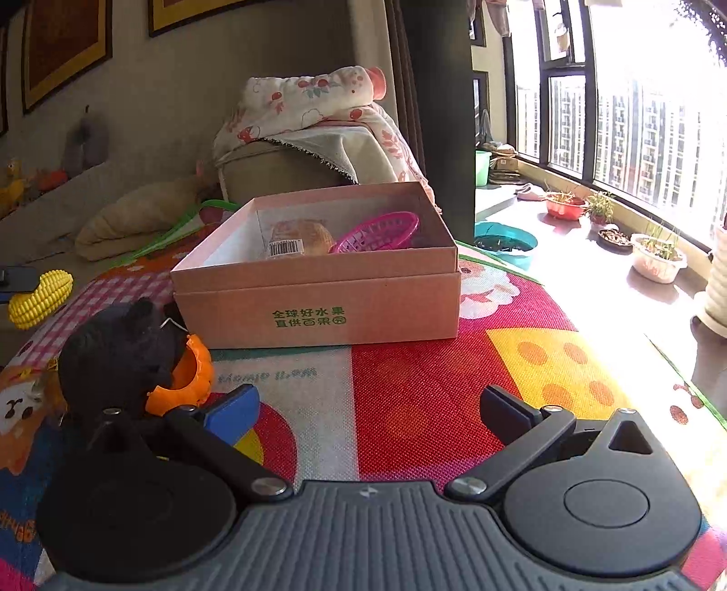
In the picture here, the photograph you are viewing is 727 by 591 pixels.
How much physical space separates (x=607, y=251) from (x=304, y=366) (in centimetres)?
195.8

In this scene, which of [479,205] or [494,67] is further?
[494,67]

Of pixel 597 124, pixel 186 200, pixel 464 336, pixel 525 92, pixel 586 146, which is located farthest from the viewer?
pixel 525 92

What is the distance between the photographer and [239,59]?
3.250 feet

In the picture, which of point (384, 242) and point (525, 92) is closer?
point (384, 242)

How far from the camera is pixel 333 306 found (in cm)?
21.8

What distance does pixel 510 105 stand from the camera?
2.92m

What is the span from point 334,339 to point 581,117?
2.90 meters

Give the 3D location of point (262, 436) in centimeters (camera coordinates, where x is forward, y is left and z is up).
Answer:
(17.3, 5.9, -7.3)

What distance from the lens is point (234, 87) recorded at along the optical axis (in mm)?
1046

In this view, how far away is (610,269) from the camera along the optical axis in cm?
139.6

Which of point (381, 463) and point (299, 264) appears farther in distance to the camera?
point (299, 264)

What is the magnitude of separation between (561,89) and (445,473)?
3.19 metres

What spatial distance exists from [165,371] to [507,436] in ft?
0.59

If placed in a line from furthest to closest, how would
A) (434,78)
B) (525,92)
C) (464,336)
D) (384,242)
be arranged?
(525,92)
(434,78)
(384,242)
(464,336)

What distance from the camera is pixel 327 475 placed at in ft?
0.49

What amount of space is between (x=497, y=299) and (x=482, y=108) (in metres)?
3.63

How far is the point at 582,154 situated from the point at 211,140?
2.59m

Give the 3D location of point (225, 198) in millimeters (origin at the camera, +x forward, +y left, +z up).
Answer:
(488, 227, 171)

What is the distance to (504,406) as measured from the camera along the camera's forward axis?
108 mm

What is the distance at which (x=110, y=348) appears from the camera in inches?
5.96

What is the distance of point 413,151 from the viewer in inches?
33.08

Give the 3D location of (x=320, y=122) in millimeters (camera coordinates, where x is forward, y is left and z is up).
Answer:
(529, 84, 322)
